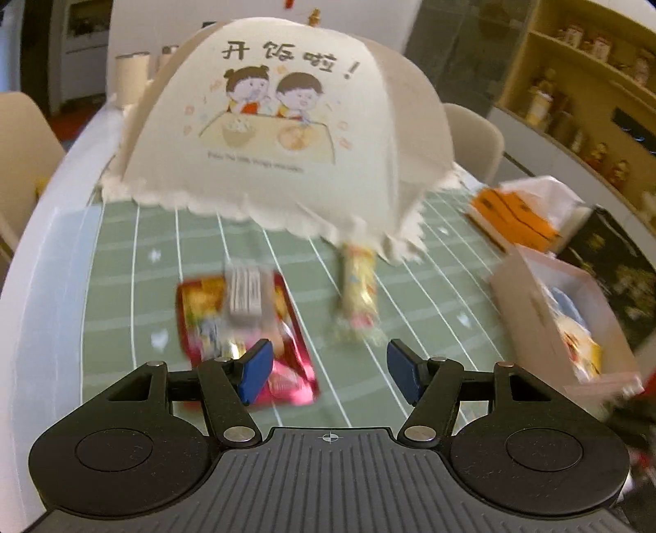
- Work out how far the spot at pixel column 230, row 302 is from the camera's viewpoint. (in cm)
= 22.9
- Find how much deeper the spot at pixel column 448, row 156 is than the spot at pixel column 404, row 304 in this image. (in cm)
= 29.2
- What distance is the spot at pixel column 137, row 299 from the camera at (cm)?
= 23.0
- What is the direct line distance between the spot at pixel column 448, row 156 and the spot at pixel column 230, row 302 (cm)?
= 57.2
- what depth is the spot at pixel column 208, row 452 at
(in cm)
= 5.2
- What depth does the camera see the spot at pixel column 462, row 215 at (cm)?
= 49.9
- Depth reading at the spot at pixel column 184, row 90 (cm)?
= 30.4
